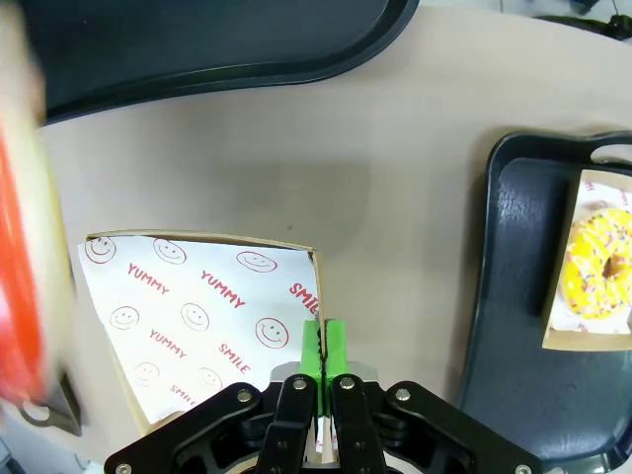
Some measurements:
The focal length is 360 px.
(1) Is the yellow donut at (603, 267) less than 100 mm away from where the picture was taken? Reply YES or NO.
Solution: NO
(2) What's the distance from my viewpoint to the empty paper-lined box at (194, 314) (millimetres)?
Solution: around 154 mm
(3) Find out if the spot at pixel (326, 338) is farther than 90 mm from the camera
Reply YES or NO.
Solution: YES
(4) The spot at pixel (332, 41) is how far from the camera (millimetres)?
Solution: around 236 mm
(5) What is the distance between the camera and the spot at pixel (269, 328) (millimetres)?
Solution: around 154 mm
